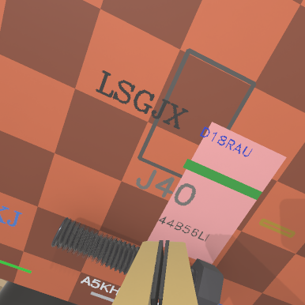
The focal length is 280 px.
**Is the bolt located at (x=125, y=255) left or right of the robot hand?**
left

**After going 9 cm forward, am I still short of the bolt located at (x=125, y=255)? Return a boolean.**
False

